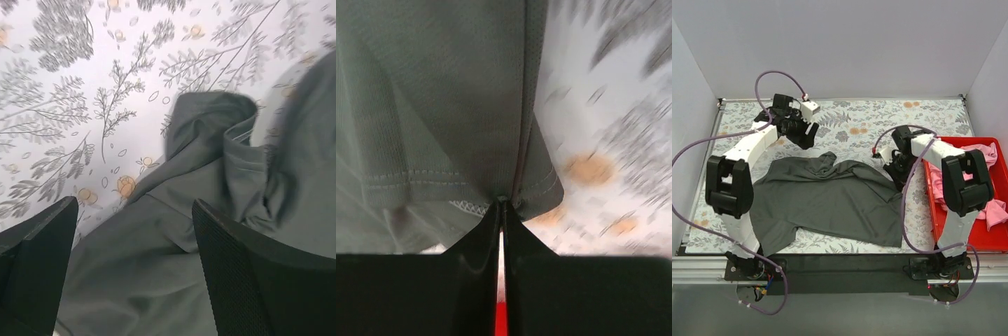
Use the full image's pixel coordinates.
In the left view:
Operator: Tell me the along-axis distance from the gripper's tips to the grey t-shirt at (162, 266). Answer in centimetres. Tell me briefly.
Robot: Approx. 1.5 cm.
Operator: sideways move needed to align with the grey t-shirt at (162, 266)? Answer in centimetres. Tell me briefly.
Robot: Just about 2.7 cm right.
